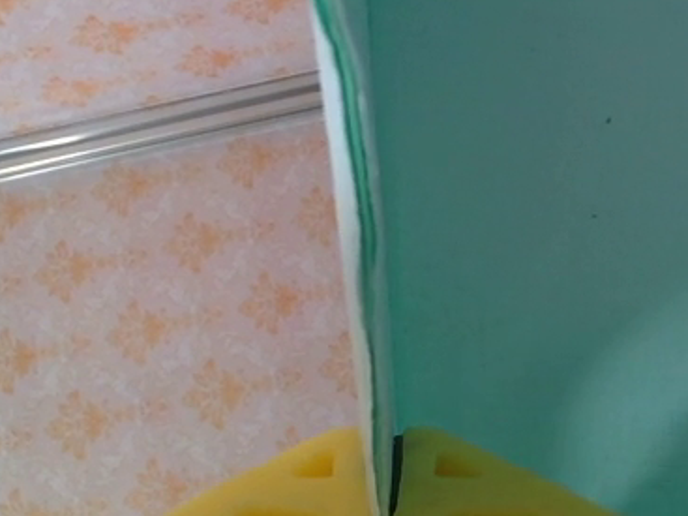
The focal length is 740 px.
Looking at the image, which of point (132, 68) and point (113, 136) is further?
point (113, 136)

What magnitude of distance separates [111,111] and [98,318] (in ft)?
0.635

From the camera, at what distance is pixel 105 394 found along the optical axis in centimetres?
68.5

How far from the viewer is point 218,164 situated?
723 mm

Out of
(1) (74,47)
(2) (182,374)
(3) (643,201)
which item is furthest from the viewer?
(2) (182,374)

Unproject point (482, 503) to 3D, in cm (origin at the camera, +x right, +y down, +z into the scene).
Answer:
(1.4, 2.4, 7.3)

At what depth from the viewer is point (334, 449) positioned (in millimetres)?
85

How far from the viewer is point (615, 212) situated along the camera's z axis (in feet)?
0.492

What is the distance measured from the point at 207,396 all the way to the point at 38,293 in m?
0.191

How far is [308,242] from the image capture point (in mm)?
699

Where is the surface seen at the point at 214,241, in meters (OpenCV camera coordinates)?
(-0.122, -0.017, 0.708)

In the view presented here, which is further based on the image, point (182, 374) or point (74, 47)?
point (182, 374)

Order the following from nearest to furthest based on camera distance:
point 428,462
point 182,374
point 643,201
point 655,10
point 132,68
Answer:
point 428,462 < point 655,10 < point 643,201 < point 132,68 < point 182,374

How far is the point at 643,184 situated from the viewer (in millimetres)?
146

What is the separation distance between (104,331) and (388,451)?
66.3 centimetres

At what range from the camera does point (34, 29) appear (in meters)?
0.557

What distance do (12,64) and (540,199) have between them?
0.567 m

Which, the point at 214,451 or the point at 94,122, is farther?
the point at 94,122

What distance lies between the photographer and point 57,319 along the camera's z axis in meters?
0.704

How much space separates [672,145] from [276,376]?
563 millimetres

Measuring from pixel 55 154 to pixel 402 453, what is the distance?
0.705 m

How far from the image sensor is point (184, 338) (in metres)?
0.690

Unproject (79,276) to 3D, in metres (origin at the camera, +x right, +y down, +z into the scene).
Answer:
(-0.248, 0.016, 0.711)
